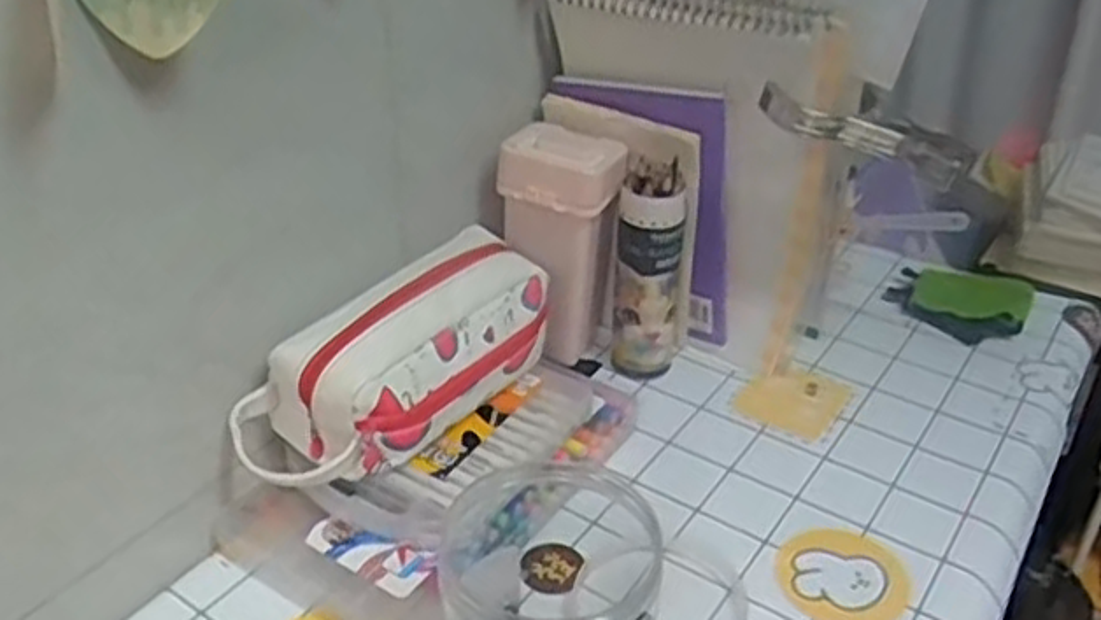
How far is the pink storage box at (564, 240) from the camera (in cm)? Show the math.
Endpoints: (586, 134), (549, 358)
Actual size ~ 17.3 cm
Apparent size = sqrt((586 - 549)**2 + (358 - 134)**2) = 227 px
Focal length ~ 1010 px
Depth = focal length * actual size / apparent size = 1010 * 17.3 / 227 = 77.0 cm
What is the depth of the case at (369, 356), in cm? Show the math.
Endpoints: (242, 465), (548, 274)
Actual size ~ 22.7 cm
Apparent size = sqrt((548 - 242)**2 + (465 - 274)**2) = 361 px
Depth = focal length * actual size / apparent size = 1010 * 22.7 / 361 = 63.5 cm
